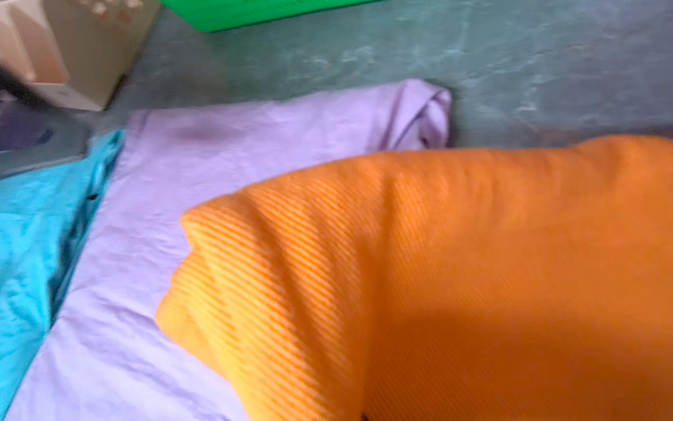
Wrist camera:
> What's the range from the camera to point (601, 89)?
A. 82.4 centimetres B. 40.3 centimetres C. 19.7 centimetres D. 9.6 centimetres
C. 19.7 centimetres
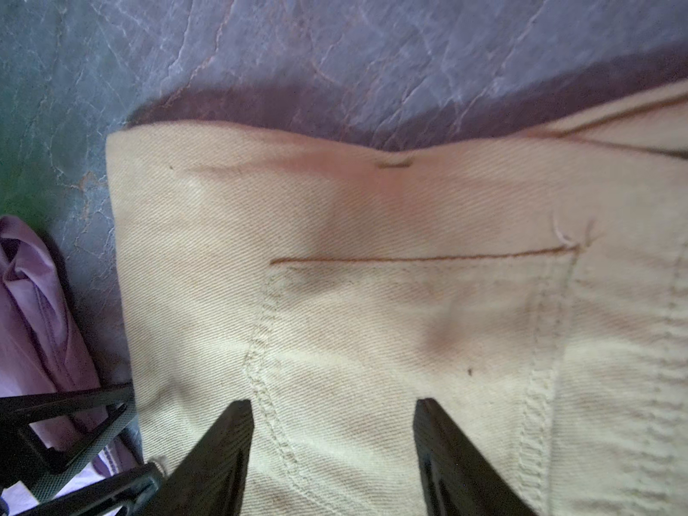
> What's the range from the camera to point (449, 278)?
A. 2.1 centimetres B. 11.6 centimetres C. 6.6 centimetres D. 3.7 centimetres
B. 11.6 centimetres
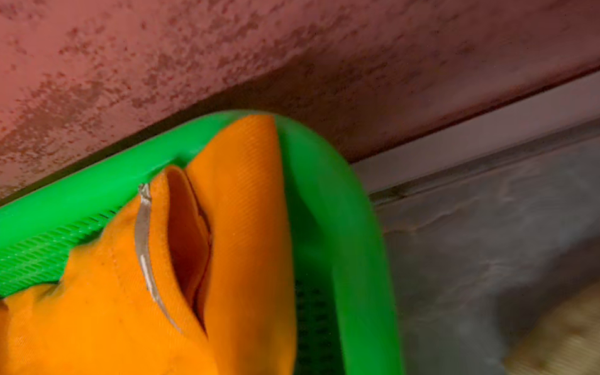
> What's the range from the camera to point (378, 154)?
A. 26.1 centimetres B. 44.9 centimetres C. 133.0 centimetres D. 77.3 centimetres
A. 26.1 centimetres
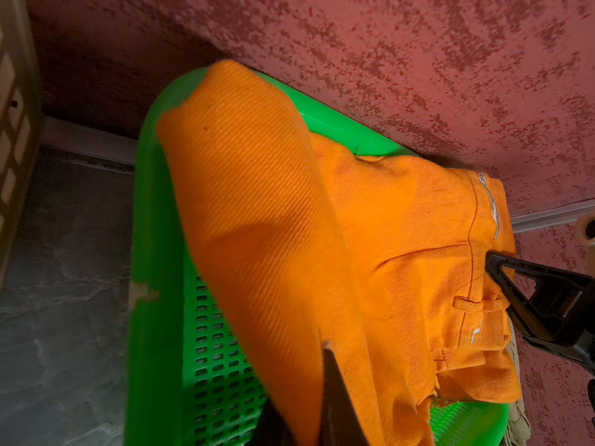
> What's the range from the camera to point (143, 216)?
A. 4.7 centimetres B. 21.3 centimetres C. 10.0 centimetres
C. 10.0 centimetres
